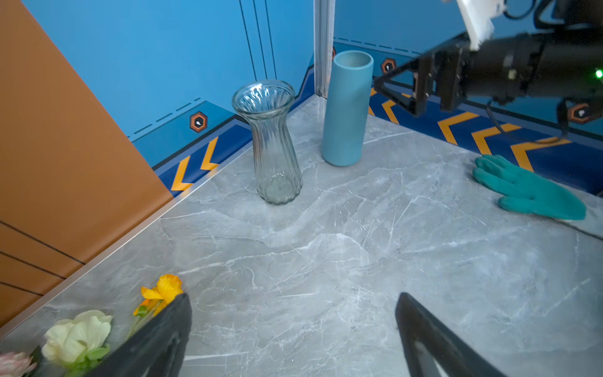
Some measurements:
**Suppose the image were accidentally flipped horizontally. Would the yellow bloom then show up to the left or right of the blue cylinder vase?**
Right

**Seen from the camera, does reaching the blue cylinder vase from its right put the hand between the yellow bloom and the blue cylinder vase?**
No

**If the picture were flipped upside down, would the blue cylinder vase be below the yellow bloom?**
Yes

